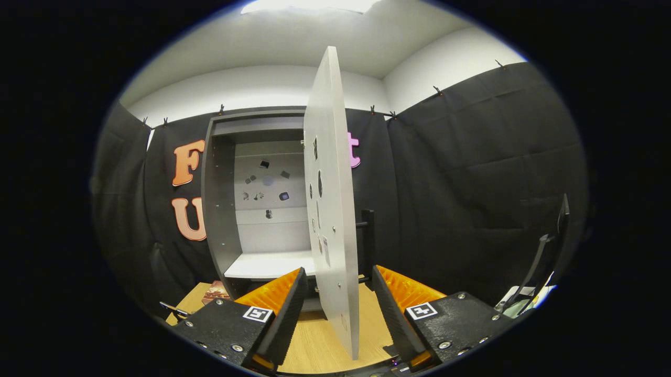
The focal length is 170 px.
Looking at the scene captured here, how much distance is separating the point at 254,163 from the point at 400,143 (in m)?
0.996

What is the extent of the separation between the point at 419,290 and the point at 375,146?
113.5 cm

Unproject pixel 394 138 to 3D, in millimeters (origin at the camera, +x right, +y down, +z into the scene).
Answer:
(448, -472, 1169)

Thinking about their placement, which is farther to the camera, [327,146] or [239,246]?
[239,246]

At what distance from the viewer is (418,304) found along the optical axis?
0.077 meters

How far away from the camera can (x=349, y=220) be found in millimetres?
178

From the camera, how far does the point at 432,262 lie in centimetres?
90.8

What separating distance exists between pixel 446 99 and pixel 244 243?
1490 millimetres

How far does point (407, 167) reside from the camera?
3.634 feet

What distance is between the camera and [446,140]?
819mm

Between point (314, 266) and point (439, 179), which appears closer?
point (314, 266)

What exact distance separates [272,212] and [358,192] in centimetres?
55.5

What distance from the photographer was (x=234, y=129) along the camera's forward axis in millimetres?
448

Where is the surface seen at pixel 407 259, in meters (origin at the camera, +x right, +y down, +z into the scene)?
(0.535, 0.571, 1.092)

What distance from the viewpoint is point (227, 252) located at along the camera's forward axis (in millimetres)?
514

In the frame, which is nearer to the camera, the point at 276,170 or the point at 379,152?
the point at 276,170

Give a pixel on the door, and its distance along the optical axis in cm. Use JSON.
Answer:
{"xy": [330, 210], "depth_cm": 22.3}

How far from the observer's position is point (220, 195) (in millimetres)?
536
